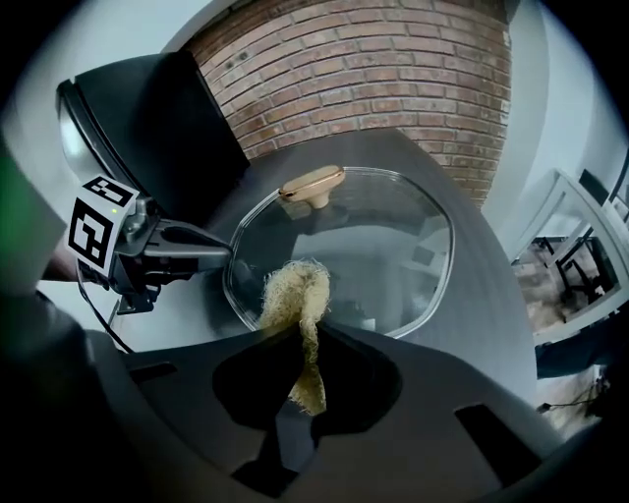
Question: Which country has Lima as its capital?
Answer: Peru

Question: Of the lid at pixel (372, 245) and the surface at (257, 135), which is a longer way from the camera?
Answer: The surface at (257, 135)

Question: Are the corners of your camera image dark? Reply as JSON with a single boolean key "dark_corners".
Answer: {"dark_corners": true}

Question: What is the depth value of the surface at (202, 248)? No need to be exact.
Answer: 15 centimetres

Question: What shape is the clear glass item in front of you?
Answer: It is a rounded oval.

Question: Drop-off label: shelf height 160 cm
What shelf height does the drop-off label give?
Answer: 160 cm

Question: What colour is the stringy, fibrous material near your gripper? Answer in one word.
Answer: Yellow

